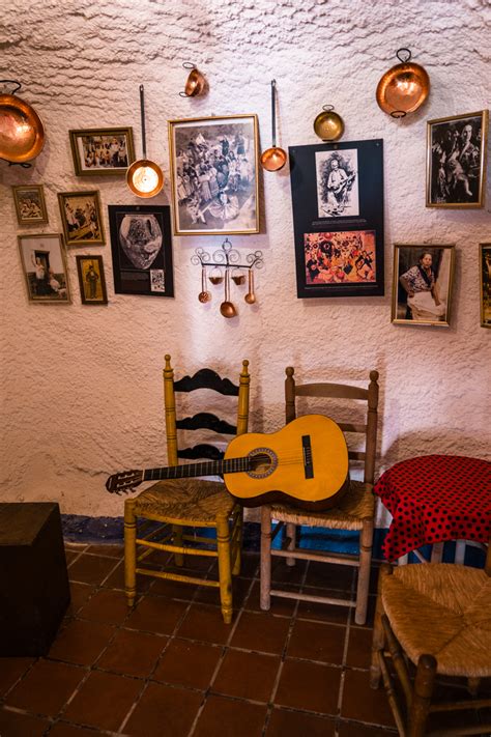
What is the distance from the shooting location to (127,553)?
2.56 meters

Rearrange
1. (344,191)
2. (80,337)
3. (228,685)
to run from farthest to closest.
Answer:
(80,337) → (344,191) → (228,685)

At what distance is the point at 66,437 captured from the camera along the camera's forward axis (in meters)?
3.22

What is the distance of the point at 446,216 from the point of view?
8.05ft

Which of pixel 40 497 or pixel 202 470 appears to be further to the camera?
pixel 40 497

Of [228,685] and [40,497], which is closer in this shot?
[228,685]

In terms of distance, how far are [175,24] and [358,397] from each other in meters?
1.96

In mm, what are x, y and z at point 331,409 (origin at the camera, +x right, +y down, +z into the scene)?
(455, 218, 2832)

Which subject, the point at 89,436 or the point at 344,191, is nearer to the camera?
the point at 344,191

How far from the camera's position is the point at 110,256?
2.91 metres

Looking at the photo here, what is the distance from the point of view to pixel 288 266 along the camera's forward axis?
271cm

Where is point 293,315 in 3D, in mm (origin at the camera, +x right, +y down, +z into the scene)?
(247, -271, 2766)

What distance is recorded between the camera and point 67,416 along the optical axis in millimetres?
3186

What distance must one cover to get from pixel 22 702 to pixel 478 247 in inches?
106

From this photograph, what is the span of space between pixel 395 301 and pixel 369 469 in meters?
0.82

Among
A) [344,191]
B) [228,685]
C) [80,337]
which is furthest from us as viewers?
[80,337]

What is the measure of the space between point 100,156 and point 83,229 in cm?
39

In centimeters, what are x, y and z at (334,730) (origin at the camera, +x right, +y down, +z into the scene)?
(32, 130, 194)

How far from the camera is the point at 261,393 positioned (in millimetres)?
2912

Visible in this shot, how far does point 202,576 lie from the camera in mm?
2854

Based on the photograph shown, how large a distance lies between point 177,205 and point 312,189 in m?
0.67

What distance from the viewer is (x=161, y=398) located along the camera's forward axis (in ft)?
9.96

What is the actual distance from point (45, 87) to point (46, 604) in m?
2.49
